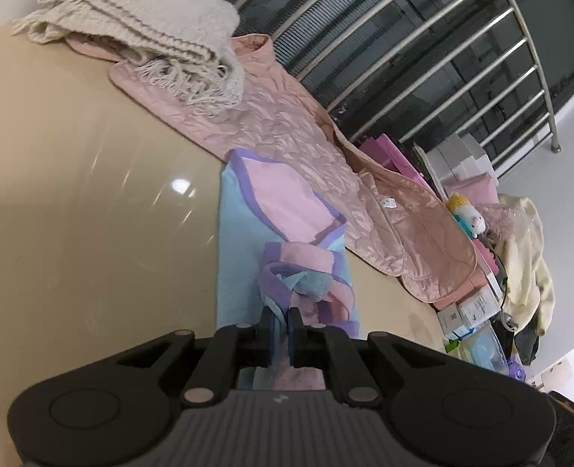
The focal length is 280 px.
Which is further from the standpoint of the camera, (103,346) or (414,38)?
(414,38)

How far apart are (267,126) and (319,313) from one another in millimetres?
353

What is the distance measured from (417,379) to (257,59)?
2.361ft

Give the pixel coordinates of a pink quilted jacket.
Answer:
(301,147)

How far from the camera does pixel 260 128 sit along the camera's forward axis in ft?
1.329

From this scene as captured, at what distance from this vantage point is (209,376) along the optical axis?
0.211 ft

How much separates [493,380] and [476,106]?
109.2 centimetres

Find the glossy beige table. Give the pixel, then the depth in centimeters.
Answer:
[95,214], 14.2 centimeters

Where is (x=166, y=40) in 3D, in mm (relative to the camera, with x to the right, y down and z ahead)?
(-136, -225, 247)

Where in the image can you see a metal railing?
(438, 65)

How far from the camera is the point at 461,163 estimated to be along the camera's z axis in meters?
0.731

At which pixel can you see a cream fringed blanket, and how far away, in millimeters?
(151, 38), 237 millimeters

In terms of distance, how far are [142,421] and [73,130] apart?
214 mm

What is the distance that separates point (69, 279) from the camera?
0.357 ft

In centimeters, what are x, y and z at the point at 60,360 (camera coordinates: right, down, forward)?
(-9.9, 5.4, 8.3)

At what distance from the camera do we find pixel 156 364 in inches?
2.64

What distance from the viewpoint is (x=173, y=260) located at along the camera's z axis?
0.547ft

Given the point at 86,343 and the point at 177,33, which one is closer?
the point at 86,343

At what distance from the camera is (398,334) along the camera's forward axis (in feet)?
1.081

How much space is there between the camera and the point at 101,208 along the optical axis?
0.484ft

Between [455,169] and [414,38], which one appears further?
[455,169]
